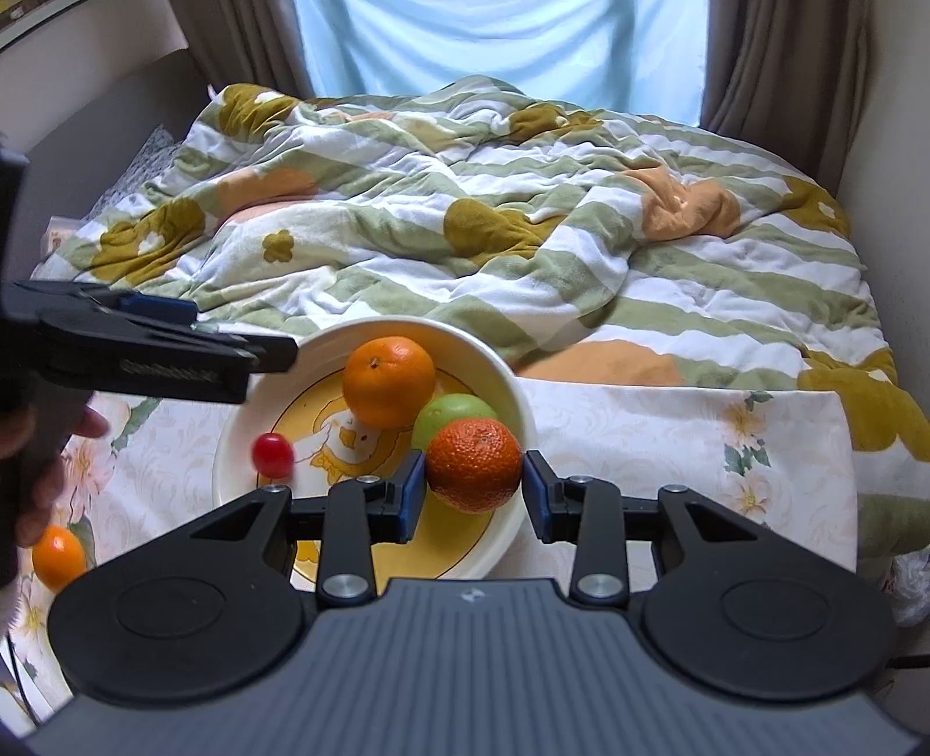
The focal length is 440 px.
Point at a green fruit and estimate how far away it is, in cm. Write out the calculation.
Pixel: (447, 407)
Edges: (412, 432), (483, 401)
Apparent size = sqrt((483 - 412)^2 + (432 - 401)^2) = 77 px
Actual size ≈ 4.0 cm
Distance = focal length * actual size / apparent size = 440 * 4.0 / 77 = 22.9 cm
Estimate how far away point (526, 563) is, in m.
0.215
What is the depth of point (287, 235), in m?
0.669
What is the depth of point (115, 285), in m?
0.701
